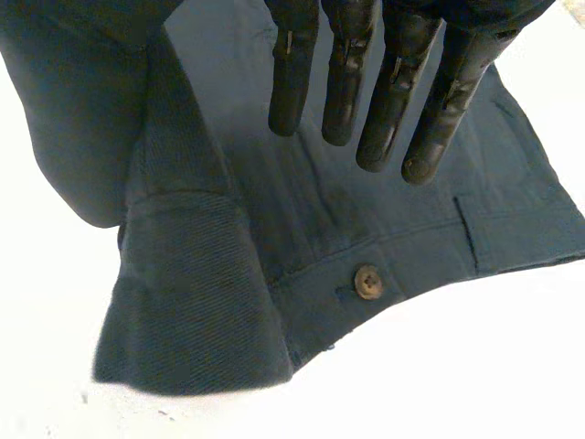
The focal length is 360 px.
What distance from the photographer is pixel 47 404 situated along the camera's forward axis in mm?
141

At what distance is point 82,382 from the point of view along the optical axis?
5.77 inches

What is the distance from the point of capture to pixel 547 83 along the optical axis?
0.491 meters

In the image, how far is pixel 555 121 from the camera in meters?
0.466

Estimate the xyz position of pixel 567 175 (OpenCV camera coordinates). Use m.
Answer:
(0.340, -0.051, 0.436)

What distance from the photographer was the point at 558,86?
1.626 ft

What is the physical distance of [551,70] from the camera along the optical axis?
19.85 inches

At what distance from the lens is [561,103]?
483 mm

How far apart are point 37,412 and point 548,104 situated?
1.973 feet

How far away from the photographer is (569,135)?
1.518 feet

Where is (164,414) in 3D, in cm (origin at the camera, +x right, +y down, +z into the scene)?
(-5.2, 8.3, 15.0)

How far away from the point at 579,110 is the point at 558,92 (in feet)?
0.120

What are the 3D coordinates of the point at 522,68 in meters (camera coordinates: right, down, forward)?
(0.320, -0.204, 0.490)

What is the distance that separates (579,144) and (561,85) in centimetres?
9.7

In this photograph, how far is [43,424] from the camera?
13.7 cm
